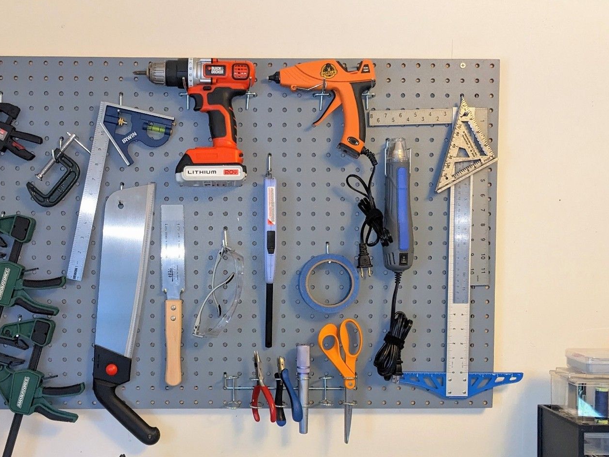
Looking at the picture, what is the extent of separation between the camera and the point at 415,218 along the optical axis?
144 centimetres

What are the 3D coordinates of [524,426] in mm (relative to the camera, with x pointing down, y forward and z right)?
(481, 1481, 527)

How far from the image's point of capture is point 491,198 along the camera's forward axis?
4.82ft

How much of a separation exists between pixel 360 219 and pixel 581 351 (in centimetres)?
59

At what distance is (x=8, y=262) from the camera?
1263 mm

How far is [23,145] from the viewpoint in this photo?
1.32 meters

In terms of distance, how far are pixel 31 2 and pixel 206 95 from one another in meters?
0.47

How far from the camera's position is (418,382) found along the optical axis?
1.41 metres

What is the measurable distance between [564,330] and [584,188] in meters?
0.34

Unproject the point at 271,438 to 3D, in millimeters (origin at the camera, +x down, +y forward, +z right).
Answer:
(502, 1388, -78)

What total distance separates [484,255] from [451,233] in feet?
0.33

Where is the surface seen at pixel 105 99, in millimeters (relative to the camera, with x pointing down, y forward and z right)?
(-297, 1352, -462)

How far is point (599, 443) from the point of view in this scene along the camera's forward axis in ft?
4.27

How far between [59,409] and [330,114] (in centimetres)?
93

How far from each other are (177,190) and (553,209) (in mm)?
895

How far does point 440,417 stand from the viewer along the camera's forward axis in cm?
145

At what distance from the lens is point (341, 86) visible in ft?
4.52

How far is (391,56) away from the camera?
1461 mm
